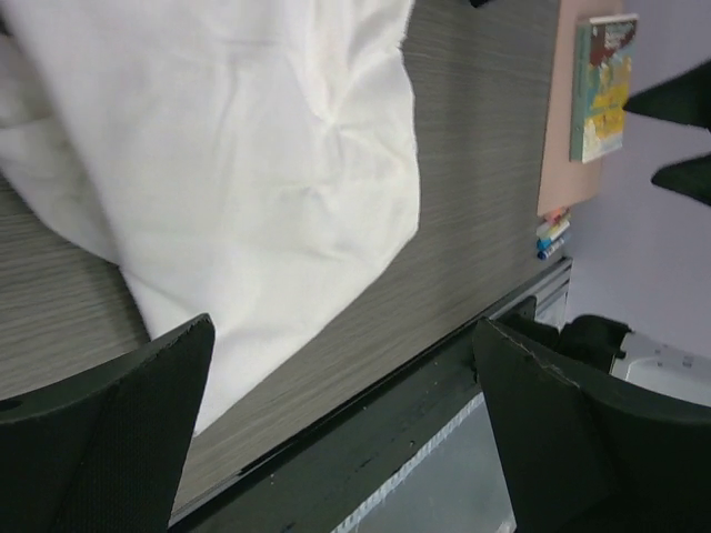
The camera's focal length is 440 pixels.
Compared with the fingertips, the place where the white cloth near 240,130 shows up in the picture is higher.
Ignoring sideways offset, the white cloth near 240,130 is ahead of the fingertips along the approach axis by 10cm.
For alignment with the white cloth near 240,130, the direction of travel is left.
